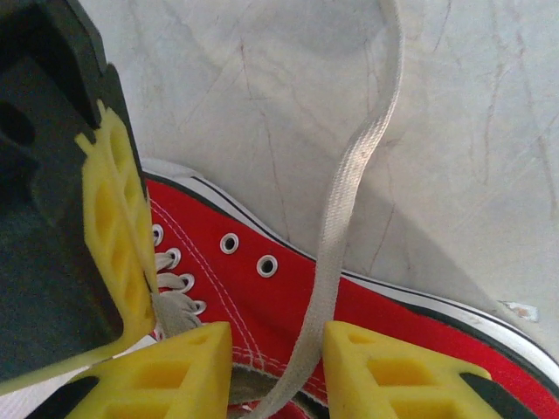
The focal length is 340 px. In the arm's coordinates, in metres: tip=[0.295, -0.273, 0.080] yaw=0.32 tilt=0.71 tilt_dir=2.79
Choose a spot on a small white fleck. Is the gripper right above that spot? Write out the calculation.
Small white fleck: at (521, 310)
Going straight down, the gripper lands at: (298, 326)
Error right in the picture ≈ 0.056 m
Error up in the picture ≈ -0.001 m
Picture right, in the arm's axes = (cos(yaw), sin(yaw)) = (cos(0.32), sin(0.32)) = (0.949, 0.315)
Picture up, in the arm's axes = (-sin(yaw), cos(yaw)) = (-0.315, 0.949)
Move = error right × picture right + error up × picture up = 0.056 × (0.949, 0.315) + (-0.001) × (-0.315, 0.949) = (0.053, 0.017) m
New position = tip + move = (0.295, -0.273) + (0.053, 0.017) = (0.348, -0.256) m
Distance to move = √(0.053² + 0.017²) = 0.056 m
Lined up (within 0.02 m)? 0.056 ≥ 0.02, so no
